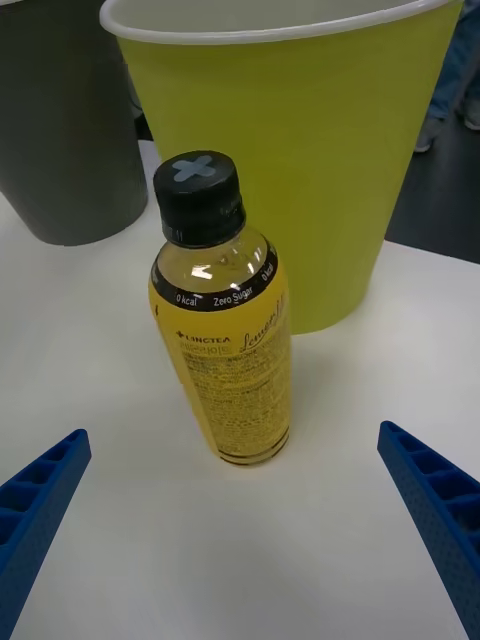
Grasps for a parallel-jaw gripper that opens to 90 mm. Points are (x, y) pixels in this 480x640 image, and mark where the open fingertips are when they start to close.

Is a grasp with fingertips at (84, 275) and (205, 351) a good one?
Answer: No

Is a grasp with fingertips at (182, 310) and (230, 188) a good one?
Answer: Yes

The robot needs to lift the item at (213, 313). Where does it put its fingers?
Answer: [[138, 257], [276, 228]]

